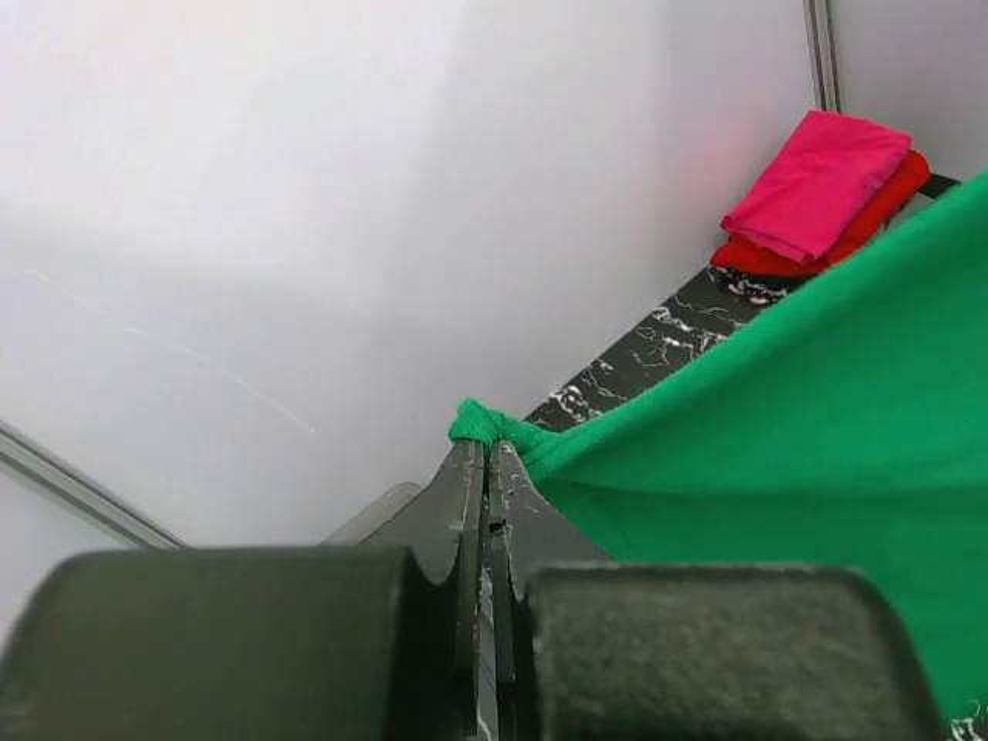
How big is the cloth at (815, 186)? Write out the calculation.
Real size: about 22.1 cm
Endpoints: (766, 248), (869, 121)
Apparent size = sqrt((869 - 766)^2 + (248 - 121)^2) = 164 px
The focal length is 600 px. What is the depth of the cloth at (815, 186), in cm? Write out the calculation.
Distance from the camera = focal length * real size / apparent size = 600 * 22.1 / 164 = 80.9 cm
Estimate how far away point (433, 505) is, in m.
0.10
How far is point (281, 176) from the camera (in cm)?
65.1
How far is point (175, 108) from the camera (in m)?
0.58
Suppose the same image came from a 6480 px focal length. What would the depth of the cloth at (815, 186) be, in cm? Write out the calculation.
Distance from the camera = focal length * real size / apparent size = 6480 * 22.1 / 164 = 873.2 cm
